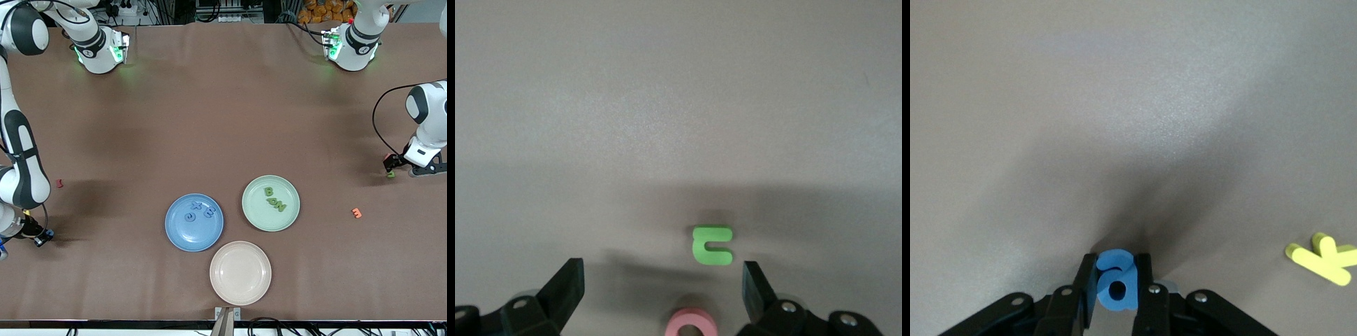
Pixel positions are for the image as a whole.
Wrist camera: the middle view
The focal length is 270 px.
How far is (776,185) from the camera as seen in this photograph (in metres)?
0.169

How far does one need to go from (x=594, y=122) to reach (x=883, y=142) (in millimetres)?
181

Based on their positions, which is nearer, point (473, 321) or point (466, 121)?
point (473, 321)

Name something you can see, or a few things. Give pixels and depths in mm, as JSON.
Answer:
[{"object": "pink letter", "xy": [692, 322], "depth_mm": 167}]

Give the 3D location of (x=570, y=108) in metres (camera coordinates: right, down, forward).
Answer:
(-0.073, -0.041, 0.179)

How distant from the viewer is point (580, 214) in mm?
179

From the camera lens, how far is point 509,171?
182 millimetres

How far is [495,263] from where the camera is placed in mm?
184

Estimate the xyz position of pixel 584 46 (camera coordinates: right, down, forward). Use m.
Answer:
(-0.063, -0.081, 0.177)

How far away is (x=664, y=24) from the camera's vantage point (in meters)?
0.173

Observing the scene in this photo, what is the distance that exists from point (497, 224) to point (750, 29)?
21.1cm

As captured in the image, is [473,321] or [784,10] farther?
[784,10]

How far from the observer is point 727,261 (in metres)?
0.165

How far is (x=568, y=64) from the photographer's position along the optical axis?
178 mm

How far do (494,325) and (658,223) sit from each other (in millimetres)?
96

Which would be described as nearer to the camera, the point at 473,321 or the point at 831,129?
the point at 473,321

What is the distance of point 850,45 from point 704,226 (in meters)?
0.143

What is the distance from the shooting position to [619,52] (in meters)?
0.175
